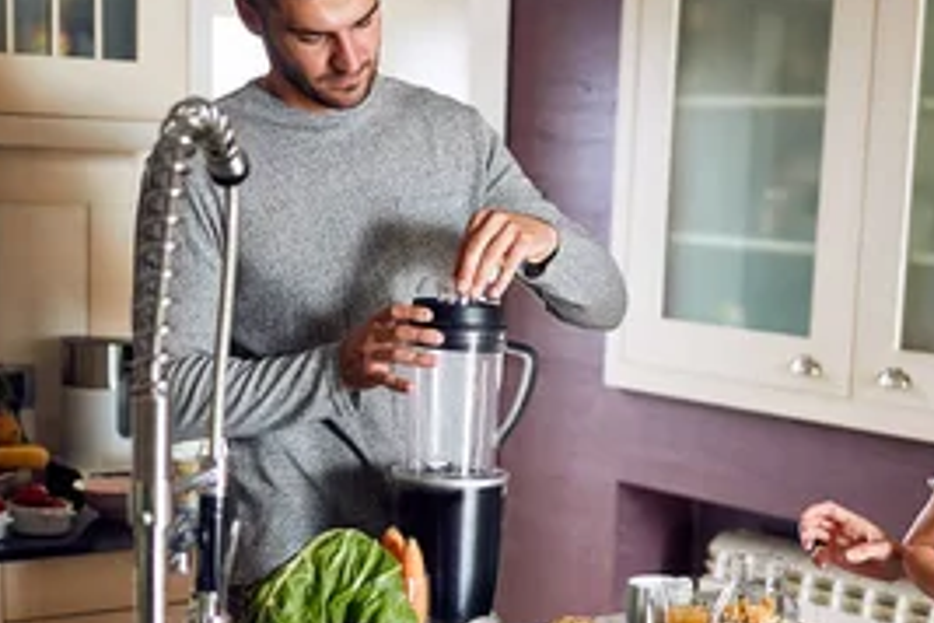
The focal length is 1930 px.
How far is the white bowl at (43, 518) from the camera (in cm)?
306.8
